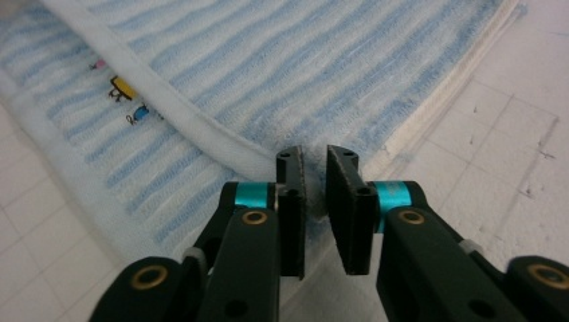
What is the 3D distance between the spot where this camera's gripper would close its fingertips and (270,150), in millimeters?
20

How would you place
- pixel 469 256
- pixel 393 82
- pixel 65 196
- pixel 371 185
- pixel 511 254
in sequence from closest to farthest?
1. pixel 469 256
2. pixel 371 185
3. pixel 511 254
4. pixel 65 196
5. pixel 393 82

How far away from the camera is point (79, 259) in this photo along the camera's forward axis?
0.108 m

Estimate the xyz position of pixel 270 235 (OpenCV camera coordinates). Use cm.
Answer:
(-0.3, 1.6, 6.1)

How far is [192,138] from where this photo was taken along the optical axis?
0.435 ft

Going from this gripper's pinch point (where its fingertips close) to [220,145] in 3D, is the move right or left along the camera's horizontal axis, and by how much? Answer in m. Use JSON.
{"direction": "left", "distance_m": 0.037}

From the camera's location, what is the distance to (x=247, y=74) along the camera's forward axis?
0.510 feet

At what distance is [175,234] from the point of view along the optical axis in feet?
0.364

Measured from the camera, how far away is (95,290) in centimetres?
10.2

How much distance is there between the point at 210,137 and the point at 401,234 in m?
0.095

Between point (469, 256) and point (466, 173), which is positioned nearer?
point (469, 256)

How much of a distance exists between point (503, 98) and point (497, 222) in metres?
0.066

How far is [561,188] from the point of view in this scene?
11.3cm

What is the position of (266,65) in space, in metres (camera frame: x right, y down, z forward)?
(-0.010, -0.052, 0.159)

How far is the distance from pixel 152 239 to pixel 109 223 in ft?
0.066

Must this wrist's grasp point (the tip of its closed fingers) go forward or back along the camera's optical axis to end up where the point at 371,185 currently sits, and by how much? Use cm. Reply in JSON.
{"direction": "back", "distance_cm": 3.1}

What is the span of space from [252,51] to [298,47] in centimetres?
2.6

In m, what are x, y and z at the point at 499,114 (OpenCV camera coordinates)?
(0.100, -0.021, 0.134)

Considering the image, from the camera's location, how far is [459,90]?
0.143 m

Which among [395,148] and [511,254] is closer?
[511,254]

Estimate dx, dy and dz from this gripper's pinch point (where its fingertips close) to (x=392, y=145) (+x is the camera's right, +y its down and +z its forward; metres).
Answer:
(0.039, -0.013, 0.015)

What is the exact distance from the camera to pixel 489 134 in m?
0.128

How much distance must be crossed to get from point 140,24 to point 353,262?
184mm

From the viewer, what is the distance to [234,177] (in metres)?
0.122

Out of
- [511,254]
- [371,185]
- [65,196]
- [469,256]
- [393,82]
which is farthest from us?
[393,82]

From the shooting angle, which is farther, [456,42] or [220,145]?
[456,42]

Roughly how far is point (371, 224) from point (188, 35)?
157 millimetres
